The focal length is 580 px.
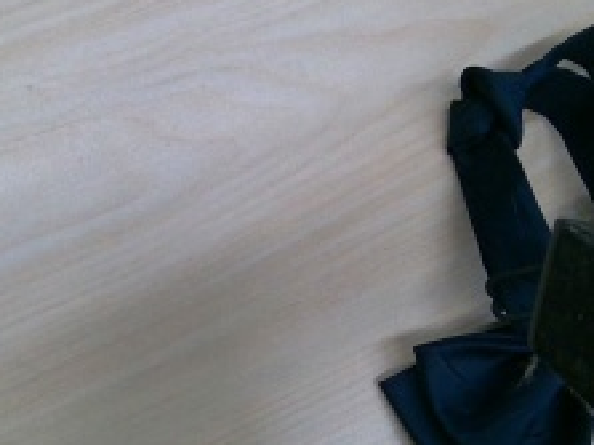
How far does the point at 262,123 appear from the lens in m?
0.176

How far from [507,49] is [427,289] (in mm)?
85

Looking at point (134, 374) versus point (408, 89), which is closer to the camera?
point (134, 374)

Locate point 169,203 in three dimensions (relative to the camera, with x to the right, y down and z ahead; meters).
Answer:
(-0.037, -0.005, 0.164)

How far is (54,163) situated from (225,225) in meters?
0.052

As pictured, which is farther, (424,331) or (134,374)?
(424,331)

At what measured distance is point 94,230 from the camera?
0.157 metres

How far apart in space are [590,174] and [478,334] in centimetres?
6.2

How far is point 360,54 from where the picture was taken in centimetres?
18.8

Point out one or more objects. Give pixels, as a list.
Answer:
- bow tie [526,307]

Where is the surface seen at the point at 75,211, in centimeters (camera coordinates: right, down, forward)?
(-6.3, -0.3, 15.7)

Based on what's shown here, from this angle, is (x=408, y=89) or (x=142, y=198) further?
(x=408, y=89)

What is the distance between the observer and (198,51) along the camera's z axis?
0.176m

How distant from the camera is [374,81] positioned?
18.7cm

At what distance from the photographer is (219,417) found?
15.3 cm

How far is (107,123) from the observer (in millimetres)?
165

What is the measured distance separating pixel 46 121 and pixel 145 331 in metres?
0.068

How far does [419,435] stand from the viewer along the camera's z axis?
0.517 ft
